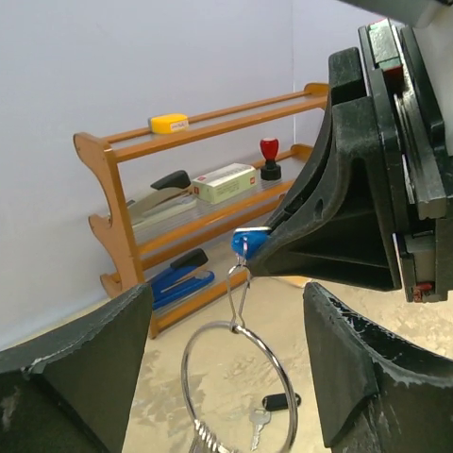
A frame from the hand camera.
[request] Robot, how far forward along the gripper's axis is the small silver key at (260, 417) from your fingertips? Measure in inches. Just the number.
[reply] 1.9
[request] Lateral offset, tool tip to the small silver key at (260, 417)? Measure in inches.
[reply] right by 0.9
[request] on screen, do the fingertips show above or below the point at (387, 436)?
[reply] Above.
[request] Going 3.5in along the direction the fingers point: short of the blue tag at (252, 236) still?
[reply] No.
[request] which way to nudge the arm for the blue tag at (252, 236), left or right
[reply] right
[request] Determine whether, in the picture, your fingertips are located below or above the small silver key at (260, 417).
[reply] Above.
